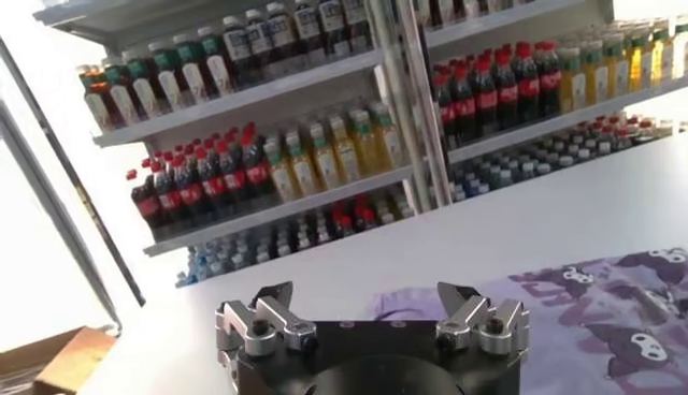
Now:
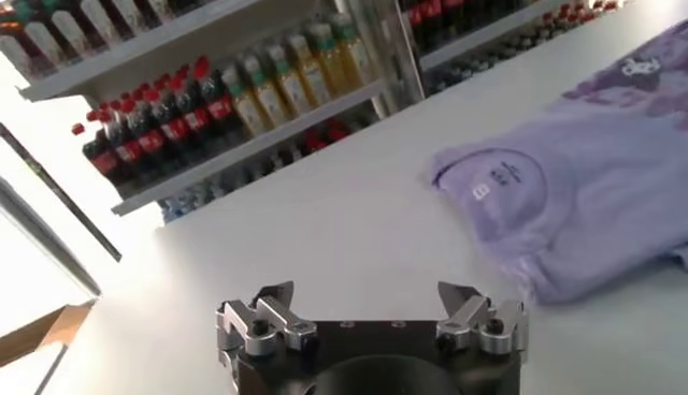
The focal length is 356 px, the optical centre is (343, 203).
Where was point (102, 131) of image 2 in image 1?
[151, 178]
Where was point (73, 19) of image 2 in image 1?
[150, 86]
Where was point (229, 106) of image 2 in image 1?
[265, 173]
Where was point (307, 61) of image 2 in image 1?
[343, 141]
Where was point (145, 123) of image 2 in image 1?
[189, 178]
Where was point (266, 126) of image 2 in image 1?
[296, 194]
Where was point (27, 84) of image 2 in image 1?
[100, 133]
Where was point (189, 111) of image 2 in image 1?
[229, 172]
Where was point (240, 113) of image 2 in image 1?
[274, 180]
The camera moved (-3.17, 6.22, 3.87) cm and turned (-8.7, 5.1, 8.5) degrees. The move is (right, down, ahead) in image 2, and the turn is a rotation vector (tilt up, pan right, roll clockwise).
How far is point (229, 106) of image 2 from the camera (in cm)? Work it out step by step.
Match in image 1: (265, 173)
Lens distortion: small
Without the rotation = (265, 173) rotated by (8.7, -5.1, -8.5) degrees = (221, 131)
Disparity in y = 131 − 106 = 25 px
Pixels from centre = 131 − 203 = -72 px
Depth = (focal length × move down − pixels from centre × move ahead) ÷ disparity = (356 × 6.22 − (-72) × 3.87) ÷ 25 = (2214.32 − (-278.64)) ÷ 25 = 2492.96 ÷ 25 = 99.7 cm
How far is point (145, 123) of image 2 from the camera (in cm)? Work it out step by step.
Match in image 1: (189, 178)
Lens distortion: small
Without the rotation = (189, 178) rotated by (8.7, -5.1, -8.5) degrees = (140, 148)
Disparity in y = 148 − 123 = 25 px
Pixels from centre = 148 − 203 = -55 px
Depth = (focal length × move down − pixels from centre × move ahead) ÷ disparity = (356 × 6.22 − (-55) × 3.87) ÷ 25 = (2214.32 − (-212.85)) ÷ 25 = 2427.17 ÷ 25 = 97.1 cm
